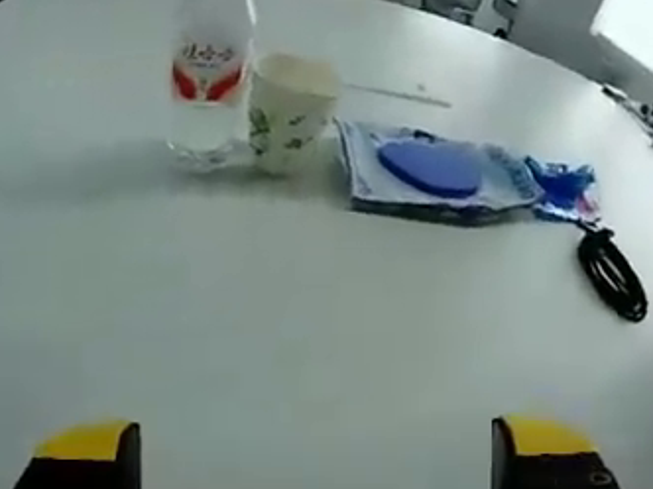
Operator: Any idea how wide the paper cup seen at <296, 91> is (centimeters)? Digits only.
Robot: 5.7
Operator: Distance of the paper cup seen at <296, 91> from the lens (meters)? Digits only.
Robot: 0.267
